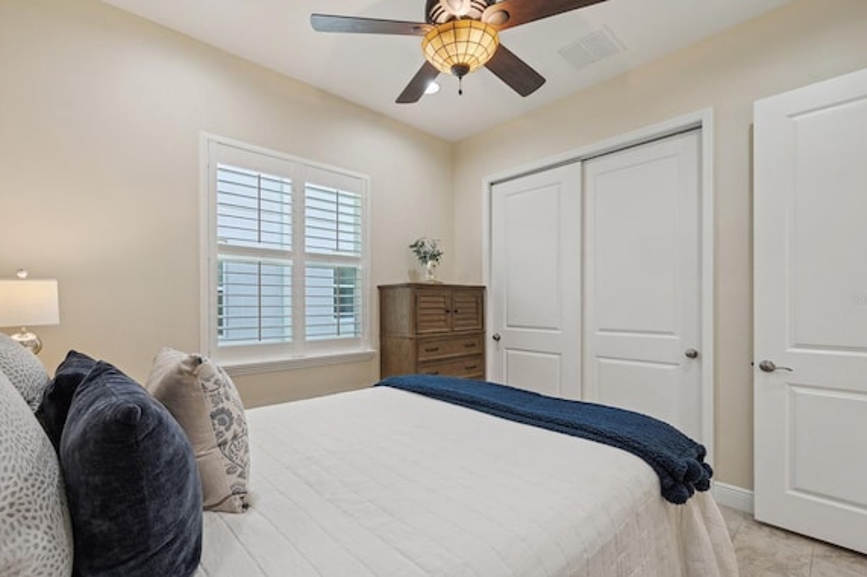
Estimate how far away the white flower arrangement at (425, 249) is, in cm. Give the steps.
Edge pixels: (410, 251), (443, 251)
Physical span ~ 29.3 cm
Span in pixels = 443 - 410 = 33 px
Focal length ~ 420 px
Depth = focal length * physical span / span in pixels = 420 * 29.3 / 33 = 372.9 cm
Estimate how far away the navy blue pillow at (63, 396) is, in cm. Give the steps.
Edge pixels: (88, 355), (51, 443)
Physical span ~ 21.9 cm
Span in pixels = sqrt((88 - 51)**2 + (443 - 355)**2) = 95 px
Depth = focal length * physical span / span in pixels = 420 * 21.9 / 95 = 96.8 cm
